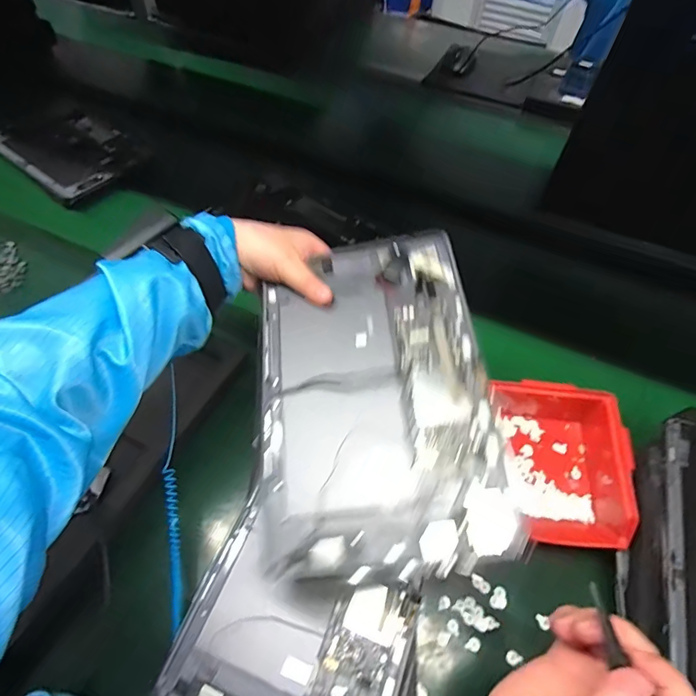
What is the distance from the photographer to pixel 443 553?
288mm

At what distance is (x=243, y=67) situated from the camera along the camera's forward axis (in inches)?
42.91

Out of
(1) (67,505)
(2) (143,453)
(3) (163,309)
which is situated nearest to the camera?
(1) (67,505)

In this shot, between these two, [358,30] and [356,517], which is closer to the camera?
[356,517]

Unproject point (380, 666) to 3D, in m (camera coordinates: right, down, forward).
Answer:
(0.024, 0.240, 0.340)

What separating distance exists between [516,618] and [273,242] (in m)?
0.377

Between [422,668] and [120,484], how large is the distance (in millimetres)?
302

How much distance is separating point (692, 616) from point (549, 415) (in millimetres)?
200

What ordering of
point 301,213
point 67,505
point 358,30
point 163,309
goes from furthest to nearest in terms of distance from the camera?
point 358,30
point 301,213
point 163,309
point 67,505

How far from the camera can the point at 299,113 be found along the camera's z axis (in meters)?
1.130

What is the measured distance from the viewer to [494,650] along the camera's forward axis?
1.205 feet

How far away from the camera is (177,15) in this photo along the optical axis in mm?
1011

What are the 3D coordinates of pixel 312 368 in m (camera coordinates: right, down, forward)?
(-0.028, 0.017, 0.360)

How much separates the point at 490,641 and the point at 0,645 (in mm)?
339

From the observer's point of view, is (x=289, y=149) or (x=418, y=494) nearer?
(x=418, y=494)

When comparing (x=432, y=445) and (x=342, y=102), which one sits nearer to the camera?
(x=432, y=445)

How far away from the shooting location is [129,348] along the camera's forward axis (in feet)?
0.990

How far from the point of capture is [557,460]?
45.1 cm

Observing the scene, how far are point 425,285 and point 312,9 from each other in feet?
3.120

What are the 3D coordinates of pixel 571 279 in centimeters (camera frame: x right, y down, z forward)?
(36.6, -11.2, 73.7)

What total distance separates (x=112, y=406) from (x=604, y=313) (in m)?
0.689

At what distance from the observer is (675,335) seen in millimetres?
622

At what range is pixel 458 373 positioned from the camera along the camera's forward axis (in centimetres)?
34.0
